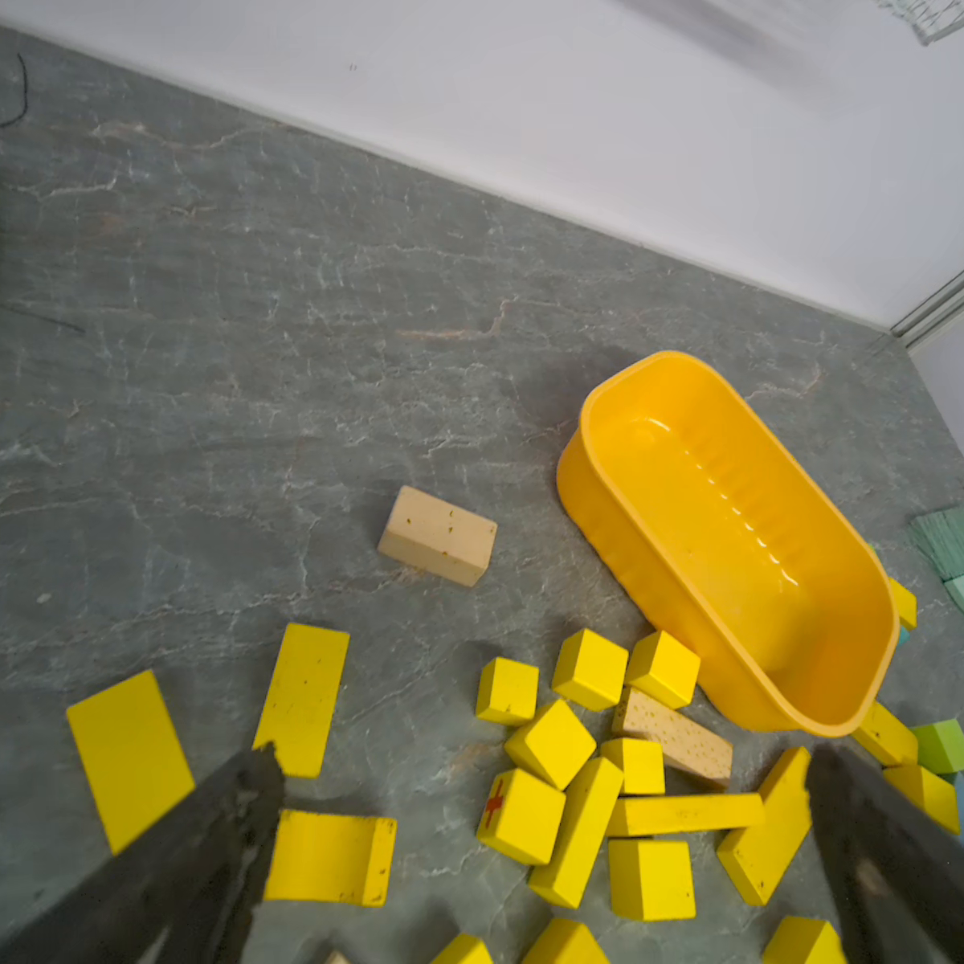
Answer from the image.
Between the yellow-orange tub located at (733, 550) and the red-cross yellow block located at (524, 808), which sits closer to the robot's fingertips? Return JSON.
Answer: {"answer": "red-cross yellow block"}
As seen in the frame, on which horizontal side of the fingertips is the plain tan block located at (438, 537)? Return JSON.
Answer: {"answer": "left"}
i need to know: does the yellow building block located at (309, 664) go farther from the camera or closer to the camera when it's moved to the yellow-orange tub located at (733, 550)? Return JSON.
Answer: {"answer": "farther"}
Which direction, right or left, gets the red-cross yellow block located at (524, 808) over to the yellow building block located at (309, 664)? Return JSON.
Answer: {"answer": "left"}
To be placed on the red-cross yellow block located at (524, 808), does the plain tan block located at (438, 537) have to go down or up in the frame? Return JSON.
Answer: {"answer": "down"}
